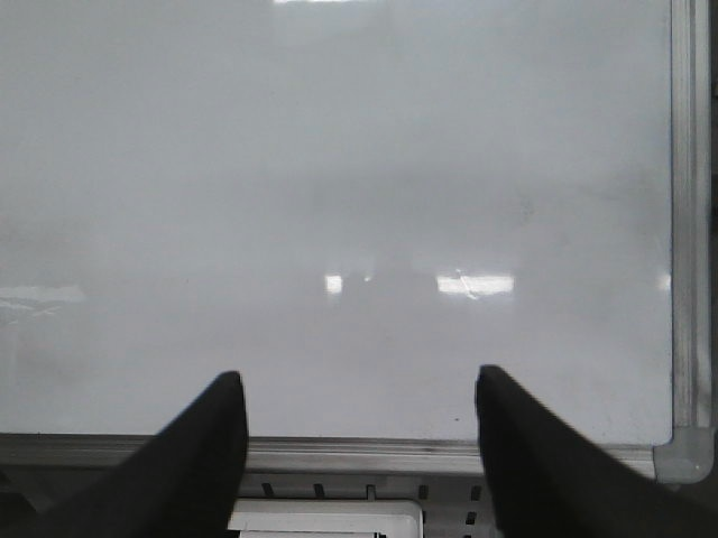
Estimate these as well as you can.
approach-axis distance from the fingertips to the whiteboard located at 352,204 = 199mm
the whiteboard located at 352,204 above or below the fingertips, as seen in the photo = Above
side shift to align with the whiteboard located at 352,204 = Left by 4mm
